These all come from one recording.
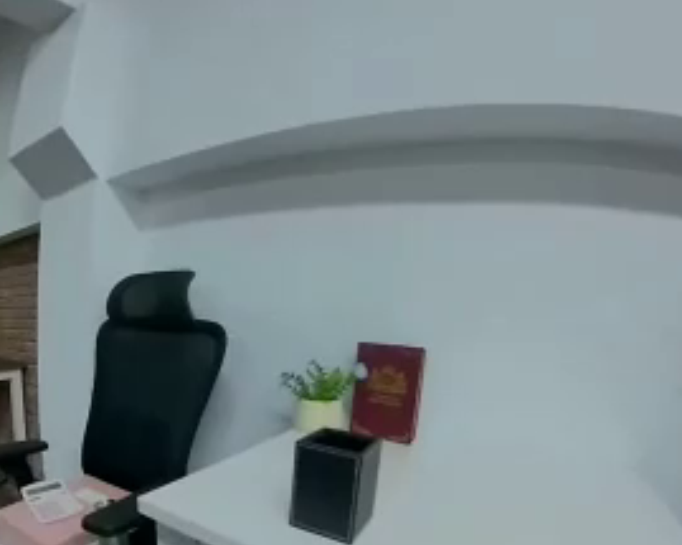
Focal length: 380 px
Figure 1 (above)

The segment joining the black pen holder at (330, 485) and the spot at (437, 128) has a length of 79.8 cm.
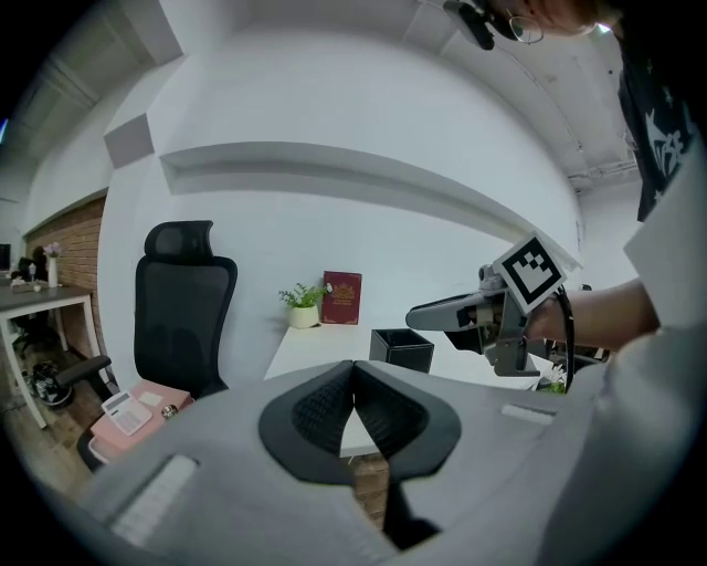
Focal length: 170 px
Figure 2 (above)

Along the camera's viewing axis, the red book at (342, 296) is 68.6 cm out.
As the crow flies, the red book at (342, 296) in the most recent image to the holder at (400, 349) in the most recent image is 46.3 cm.
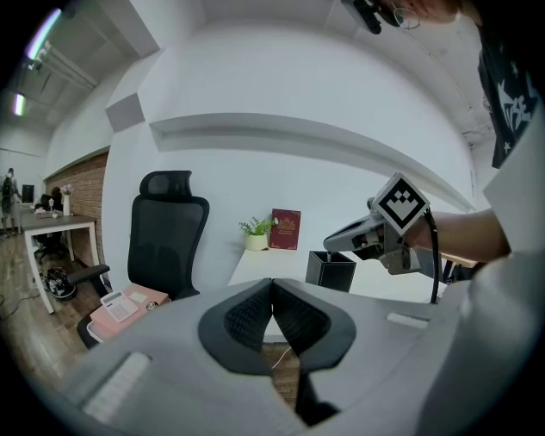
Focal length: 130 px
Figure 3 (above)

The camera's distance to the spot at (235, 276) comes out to 38.1 cm.
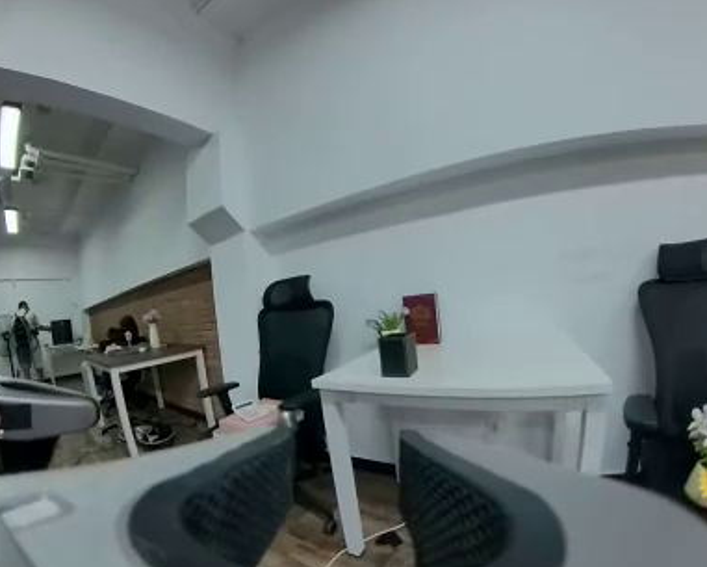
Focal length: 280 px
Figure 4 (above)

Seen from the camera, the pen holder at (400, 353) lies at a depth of 76.6 cm.
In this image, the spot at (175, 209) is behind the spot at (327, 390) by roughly 132.0 cm.
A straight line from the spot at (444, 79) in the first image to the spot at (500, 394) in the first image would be 68.2 cm long.
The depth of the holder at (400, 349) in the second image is 24.0 cm.
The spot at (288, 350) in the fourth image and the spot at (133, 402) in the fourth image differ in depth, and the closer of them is the spot at (288, 350) in the fourth image.
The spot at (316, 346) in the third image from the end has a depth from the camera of 47.1 cm.
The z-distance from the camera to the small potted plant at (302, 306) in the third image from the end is 62.5 cm.
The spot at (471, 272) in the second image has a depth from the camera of 90.7 cm.
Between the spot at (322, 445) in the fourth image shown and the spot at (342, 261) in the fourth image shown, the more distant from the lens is the spot at (342, 261) in the fourth image shown.
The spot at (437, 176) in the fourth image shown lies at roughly 115.8 cm from the camera.
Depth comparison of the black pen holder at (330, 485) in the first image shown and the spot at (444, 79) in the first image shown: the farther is the spot at (444, 79) in the first image shown.
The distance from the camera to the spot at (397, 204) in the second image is 78.1 cm.
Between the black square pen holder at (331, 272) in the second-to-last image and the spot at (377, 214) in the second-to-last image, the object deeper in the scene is the black square pen holder at (331, 272) in the second-to-last image.
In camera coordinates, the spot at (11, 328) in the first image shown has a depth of 163.6 cm.
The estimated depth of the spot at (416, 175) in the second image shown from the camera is 70.8 cm.
